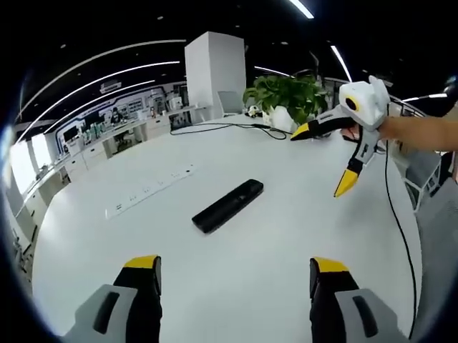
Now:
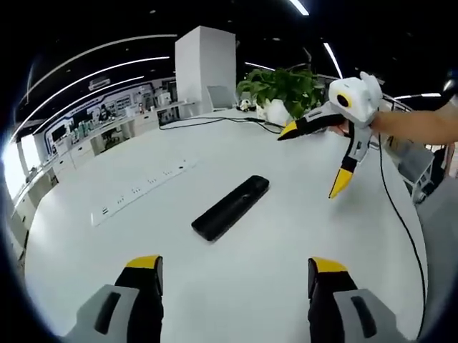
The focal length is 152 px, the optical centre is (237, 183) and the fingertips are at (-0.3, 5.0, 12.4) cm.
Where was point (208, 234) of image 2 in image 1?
[205, 227]
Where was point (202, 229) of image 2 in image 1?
[201, 223]
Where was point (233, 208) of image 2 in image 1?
[230, 206]
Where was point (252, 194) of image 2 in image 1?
[247, 195]
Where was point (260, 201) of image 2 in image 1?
[256, 202]
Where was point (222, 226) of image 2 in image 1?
[219, 221]
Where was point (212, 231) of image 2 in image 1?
[209, 224]
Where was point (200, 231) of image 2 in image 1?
[199, 224]
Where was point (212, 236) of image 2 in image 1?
[208, 229]
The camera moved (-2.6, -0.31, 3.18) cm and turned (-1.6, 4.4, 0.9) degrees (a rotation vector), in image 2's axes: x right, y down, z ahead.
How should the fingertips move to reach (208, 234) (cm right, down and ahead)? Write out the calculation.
Match in image 1: (205, 227)
Lens distortion: small
With the camera's turn undone = (205, 227) rotated by (1.6, -4.4, -0.9) degrees = (194, 224)
Disparity in x = 194 - 208 = -14 px
Pixels from centre = 194 - 237 = -43 px
Depth = (focal length × move right - pixels from centre × move ahead) / disparity = (152 × (-2.6) - (-43) × 3.18) / (-14) = (-395.2 - (-136.74)) / (-14) = -258.46 / (-14) = 18.5 cm
Right of the camera ≈ -3.7 cm
Down from the camera ≈ 6.6 cm
Offset = (right, down, depth) - fingertips = (-3.7, 6.6, 18.5) - (-0.3, 5.0, 12.4) = (-3.4, 1.6, 6.1) cm
If I closed now, would that point be between the fingertips? no
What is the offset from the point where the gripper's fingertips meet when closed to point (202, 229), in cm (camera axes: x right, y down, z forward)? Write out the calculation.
Match in image 1: (201, 223)
Lens distortion: small
With the camera's turn undone = (201, 223) rotated by (1.6, -4.4, -0.9) degrees = (189, 220)
Disparity in x = 189 - 202 = -13 px
Pixels from centre = 189 - 237 = -48 px
Depth = (focal length × move right - pixels from centre × move ahead) / disparity = (152 × (-2.6) - (-48) × 3.18) / (-13) = (-395.2 - (-152.64)) / (-13) = -242.56 / (-13) = 18.7 cm
Right of the camera ≈ -4.4 cm
Down from the camera ≈ 6.0 cm
Offset = (right, down, depth) - fingertips = (-4.4, 6.0, 18.7) - (-0.3, 5.0, 12.4) = (-4.1, 1.0, 6.3) cm
If I closed now, would that point be between the fingertips? no
